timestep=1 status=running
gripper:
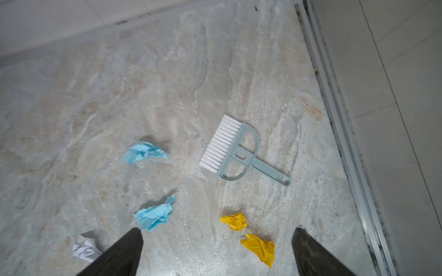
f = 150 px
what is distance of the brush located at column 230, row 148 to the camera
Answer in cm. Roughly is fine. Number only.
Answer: 29
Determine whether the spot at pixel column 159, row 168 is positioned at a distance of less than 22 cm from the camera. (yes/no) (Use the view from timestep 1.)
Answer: no
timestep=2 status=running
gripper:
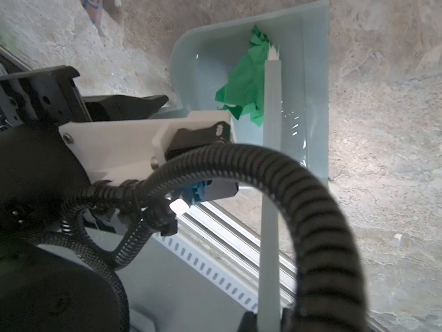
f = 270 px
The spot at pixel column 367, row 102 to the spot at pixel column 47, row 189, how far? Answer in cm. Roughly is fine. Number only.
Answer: 21
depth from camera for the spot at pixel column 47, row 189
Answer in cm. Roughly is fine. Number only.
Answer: 17
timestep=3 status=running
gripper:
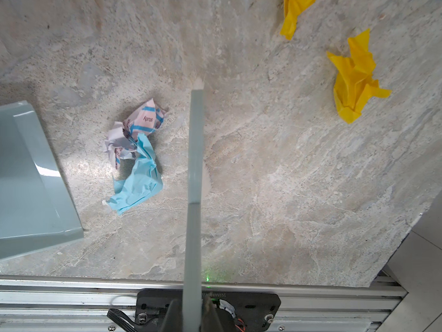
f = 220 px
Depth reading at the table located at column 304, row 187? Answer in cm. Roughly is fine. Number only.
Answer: 25
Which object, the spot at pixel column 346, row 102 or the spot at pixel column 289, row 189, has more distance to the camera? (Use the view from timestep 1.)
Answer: spot at pixel column 346, row 102
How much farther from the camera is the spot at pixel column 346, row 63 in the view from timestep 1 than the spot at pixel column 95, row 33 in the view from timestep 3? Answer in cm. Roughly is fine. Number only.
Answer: 16
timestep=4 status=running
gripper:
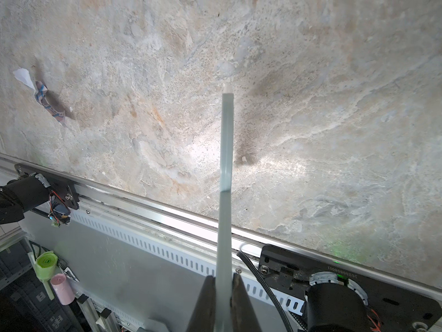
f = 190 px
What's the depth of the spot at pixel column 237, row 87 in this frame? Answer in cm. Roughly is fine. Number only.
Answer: 21
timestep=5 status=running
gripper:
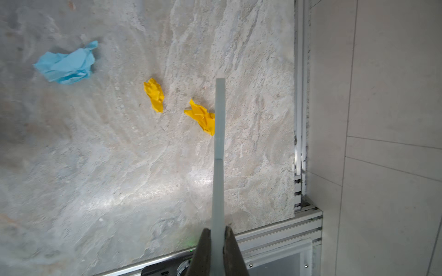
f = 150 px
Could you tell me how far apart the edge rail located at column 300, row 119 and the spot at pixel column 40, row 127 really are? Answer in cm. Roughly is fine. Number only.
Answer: 46
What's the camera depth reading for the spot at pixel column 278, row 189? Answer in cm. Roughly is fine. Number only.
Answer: 33
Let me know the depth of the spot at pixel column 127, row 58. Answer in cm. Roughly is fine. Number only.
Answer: 23
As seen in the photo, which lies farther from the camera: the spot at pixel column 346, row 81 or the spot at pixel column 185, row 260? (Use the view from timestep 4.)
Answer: spot at pixel column 185, row 260
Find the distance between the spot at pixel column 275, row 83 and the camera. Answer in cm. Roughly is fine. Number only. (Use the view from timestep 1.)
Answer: 31
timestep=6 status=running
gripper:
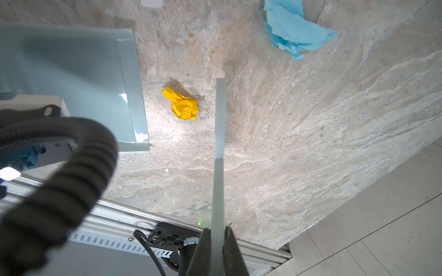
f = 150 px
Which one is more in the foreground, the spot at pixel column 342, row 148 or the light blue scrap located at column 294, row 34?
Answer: light blue scrap located at column 294, row 34
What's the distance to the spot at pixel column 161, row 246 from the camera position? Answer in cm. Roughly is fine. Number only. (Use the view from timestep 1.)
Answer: 29
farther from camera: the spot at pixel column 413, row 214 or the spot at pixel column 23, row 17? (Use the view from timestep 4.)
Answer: spot at pixel column 23, row 17
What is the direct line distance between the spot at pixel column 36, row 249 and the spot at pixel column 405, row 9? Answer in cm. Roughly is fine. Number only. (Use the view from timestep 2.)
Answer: 21
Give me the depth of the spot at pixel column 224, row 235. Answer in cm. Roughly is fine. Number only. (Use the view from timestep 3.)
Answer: 25
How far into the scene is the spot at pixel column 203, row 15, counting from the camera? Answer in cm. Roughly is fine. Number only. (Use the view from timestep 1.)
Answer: 33
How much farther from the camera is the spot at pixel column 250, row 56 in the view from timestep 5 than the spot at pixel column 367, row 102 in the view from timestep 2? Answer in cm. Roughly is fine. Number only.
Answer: 9
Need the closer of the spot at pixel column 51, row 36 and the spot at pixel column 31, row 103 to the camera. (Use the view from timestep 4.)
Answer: spot at pixel column 51, row 36
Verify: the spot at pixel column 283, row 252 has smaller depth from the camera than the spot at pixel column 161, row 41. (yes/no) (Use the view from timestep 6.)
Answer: no
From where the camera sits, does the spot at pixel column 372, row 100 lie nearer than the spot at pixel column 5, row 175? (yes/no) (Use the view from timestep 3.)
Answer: no
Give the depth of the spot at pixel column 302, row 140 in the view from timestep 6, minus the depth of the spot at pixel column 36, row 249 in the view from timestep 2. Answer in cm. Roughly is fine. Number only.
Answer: 14
